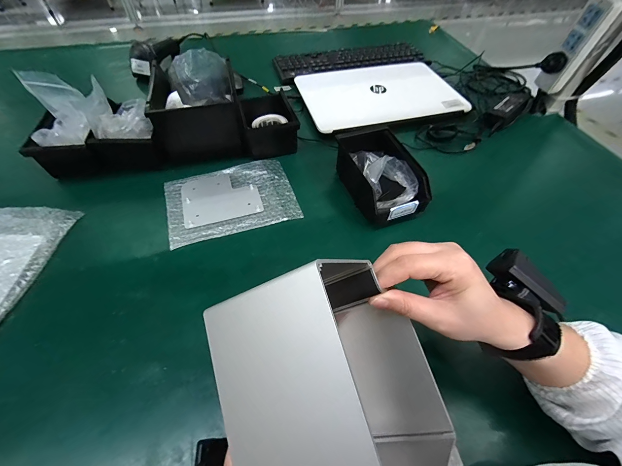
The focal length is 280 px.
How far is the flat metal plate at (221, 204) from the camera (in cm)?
51.8
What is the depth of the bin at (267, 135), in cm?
58.5
